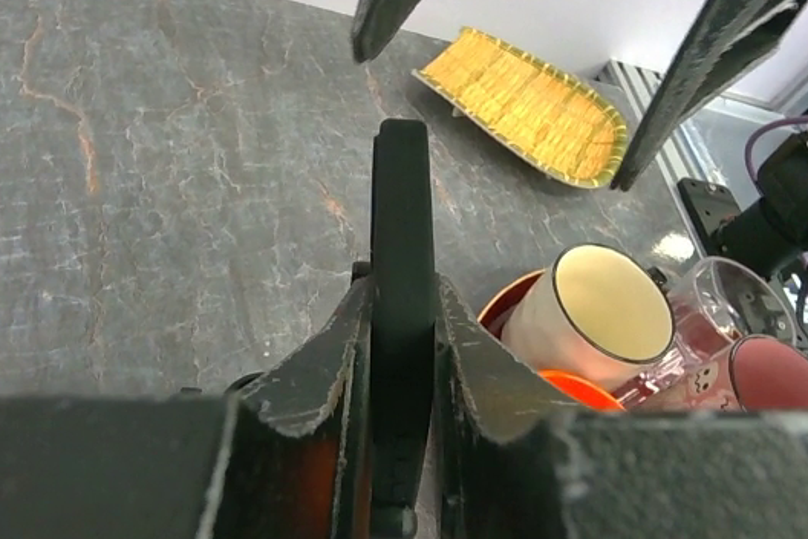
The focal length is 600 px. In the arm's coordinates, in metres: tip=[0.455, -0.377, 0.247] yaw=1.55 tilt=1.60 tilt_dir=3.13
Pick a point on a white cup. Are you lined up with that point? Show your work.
White cup: at (594, 320)
Where the gripper would land if lowered vertically: (404, 287)
Offset right in the picture ≈ 0.176 m
Offset up in the picture ≈ 0.118 m (measured in the arm's xy plane; from this camera angle, the point appears below the landing spot)
Picture right, in the arm's axes = (cos(yaw), sin(yaw)) = (cos(1.55), sin(1.55)) = (0.021, 1.000)
Picture up, in the arm's axes = (-sin(yaw), cos(yaw)) = (-1.000, 0.021)
Move = offset right × picture right + offset up × picture up = 0.176 × (0.021, 1.000) + 0.118 × (-1.000, 0.021) = (-0.114, 0.178) m
New position = tip + move = (0.455, -0.377) + (-0.114, 0.178) = (0.341, -0.199) m
Distance to move = √((-0.114)² + 0.178²) = 0.211 m
Lined up (within 0.02 m)? 0.211 ≥ 0.02, so no
